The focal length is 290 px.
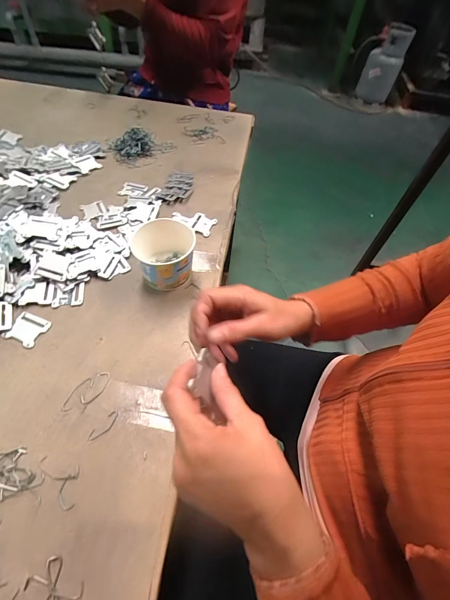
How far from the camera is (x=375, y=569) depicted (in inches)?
10.47

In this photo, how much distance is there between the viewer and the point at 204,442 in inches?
7.06

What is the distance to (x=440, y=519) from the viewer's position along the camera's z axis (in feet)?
0.585

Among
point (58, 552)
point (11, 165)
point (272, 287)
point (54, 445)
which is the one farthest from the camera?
point (272, 287)

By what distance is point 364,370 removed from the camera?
0.379 metres

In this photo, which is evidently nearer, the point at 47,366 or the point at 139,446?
the point at 139,446

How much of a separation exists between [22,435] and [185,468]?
0.887ft

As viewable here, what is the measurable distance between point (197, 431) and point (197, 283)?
323 millimetres

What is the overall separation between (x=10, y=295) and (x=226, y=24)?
978 mm

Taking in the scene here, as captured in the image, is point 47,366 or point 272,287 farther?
point 272,287

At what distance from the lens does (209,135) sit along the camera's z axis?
78.4 cm

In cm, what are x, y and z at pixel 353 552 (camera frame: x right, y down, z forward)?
(12.6, 24.8, 28.9)

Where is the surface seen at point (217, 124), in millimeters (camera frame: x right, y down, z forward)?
(-22, -491, 822)

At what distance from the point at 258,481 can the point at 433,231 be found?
6.021 feet

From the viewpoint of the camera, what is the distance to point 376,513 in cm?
27.5

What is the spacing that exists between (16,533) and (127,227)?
439mm

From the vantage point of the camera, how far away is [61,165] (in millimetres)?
623

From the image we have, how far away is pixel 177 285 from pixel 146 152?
1.354ft

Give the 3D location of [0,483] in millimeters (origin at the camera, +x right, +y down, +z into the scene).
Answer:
(-238, 195, 312)

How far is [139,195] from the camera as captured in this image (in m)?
0.603

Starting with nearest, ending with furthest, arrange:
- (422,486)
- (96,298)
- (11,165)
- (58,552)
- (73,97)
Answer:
(422,486) → (58,552) → (96,298) → (11,165) → (73,97)

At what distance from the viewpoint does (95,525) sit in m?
0.301

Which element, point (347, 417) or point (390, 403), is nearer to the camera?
point (390, 403)
